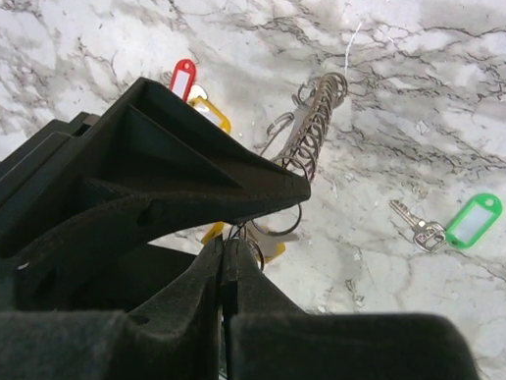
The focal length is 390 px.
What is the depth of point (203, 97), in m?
0.371
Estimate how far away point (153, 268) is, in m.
0.173
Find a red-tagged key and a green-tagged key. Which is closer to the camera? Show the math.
Red-tagged key: at (184, 72), depth ~ 37.0 cm
Green-tagged key: at (482, 209), depth ~ 28.8 cm
Compare the depths: 28.8 < 37.0
Closer: green-tagged key
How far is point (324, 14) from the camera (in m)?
0.305
